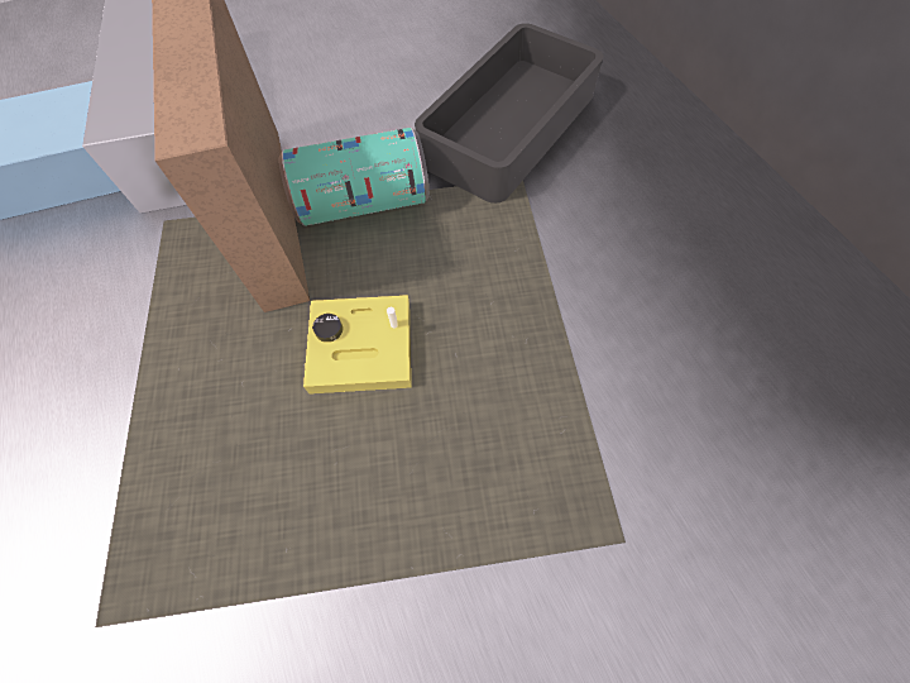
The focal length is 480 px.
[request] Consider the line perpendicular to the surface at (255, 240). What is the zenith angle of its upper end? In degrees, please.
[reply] 90 deg.
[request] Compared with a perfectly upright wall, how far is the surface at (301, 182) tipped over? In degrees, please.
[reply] 50 deg.
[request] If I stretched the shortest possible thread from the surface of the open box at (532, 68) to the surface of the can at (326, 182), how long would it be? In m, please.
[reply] 0.005m.
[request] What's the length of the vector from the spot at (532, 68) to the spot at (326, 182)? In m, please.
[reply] 0.300m.
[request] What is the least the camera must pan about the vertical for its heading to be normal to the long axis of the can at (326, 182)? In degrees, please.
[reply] 14 deg.
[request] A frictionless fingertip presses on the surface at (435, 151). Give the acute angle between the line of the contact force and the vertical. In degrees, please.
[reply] 90 deg.
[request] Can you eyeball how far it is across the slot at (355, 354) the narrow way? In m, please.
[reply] 0.009m.
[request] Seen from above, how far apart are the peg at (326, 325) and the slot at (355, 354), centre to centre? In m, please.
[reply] 0.032m.
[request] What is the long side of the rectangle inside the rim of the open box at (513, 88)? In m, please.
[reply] 0.190m.
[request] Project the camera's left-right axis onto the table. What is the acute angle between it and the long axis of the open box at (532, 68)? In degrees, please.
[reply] 55 deg.
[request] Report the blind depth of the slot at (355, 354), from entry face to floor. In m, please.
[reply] 0.005m.
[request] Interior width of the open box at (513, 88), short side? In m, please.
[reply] 0.091m.
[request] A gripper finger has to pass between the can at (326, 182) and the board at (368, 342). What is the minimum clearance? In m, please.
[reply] 0.078m.
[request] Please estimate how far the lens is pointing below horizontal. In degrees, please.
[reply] 63 deg.
